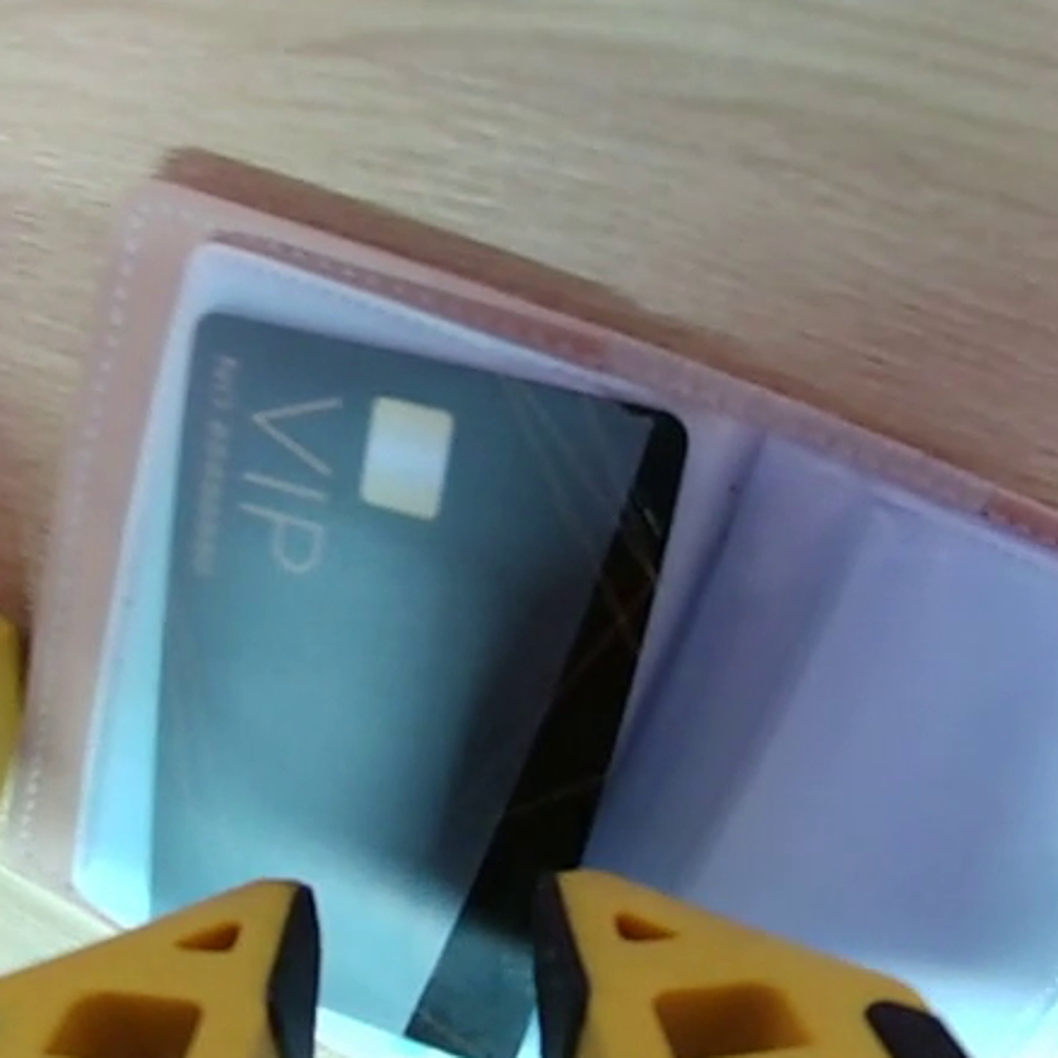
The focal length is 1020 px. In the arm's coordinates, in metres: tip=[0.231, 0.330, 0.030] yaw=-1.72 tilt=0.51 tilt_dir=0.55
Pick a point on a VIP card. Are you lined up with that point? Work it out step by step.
VIP card: at (381, 671)
Going straight down, the gripper lands at: (487, 842)
Error right in the picture ~ -0.012 m
Error up in the picture ~ 0.020 m
Picture right, in the arm's axes = (cos(yaw), sin(yaw)) = (cos(-1.72), sin(-1.72)) = (-0.149, -0.989)
Picture up, in the arm's axes = (-sin(yaw), cos(yaw)) = (0.989, -0.149)
Move = error right * picture right + error up * picture up = -0.012 * (-0.149, -0.989) + 0.020 * (0.989, -0.149) = (0.022, 0.009) m
New position = tip + move = (0.231, 0.330) + (0.022, 0.009) = (0.253, 0.339) m
Length of the move = sqrt(0.022**2 + 0.009**2) = 0.024 m
Lined up (within 0.02 m)? 0.024 >= 0.02, so no
